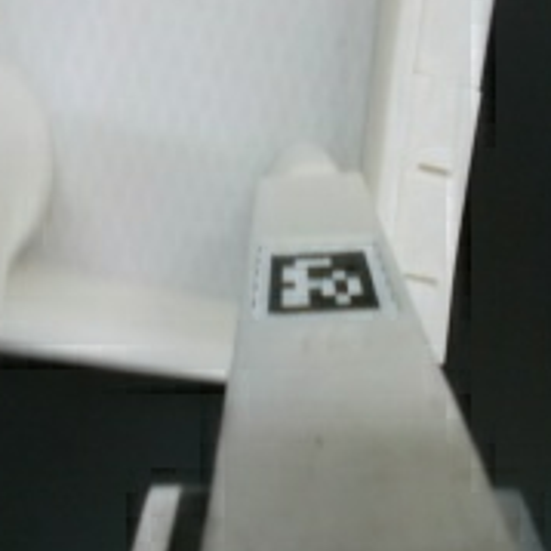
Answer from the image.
How much further away from here is point 253,173 than point 389,198? 2.4 centimeters.
What's the z-distance of the tabletop at pixel 170,189 from the camera? 17.4 centimeters.
Estimate how far from the lens point 527,429 is. 19.7 centimeters.
Estimate depth: point 217,72. 16.8 centimeters.
